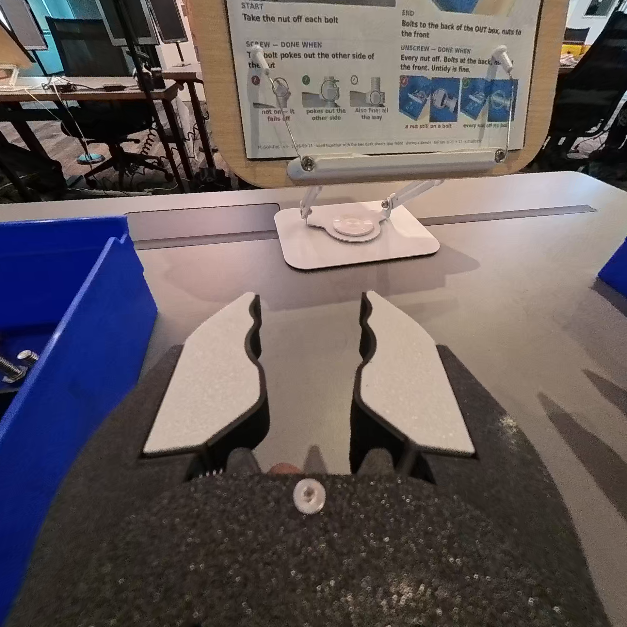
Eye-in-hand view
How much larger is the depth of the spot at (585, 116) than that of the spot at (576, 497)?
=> It's 1916 mm farther away.
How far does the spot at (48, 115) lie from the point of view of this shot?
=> Looks like 1703 mm.
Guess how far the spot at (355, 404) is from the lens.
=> About 73 mm.
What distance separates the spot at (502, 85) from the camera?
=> Close to 255 mm.
